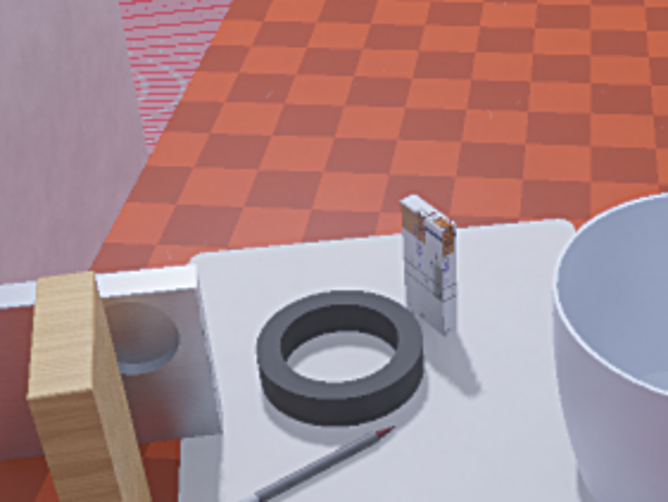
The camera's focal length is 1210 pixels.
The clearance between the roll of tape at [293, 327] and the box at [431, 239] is 1.8cm.
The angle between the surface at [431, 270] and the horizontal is 90°.
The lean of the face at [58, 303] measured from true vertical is 90°.
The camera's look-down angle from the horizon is 36°.
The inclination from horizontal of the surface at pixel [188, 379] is 90°.
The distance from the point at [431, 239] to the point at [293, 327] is 10.9cm.
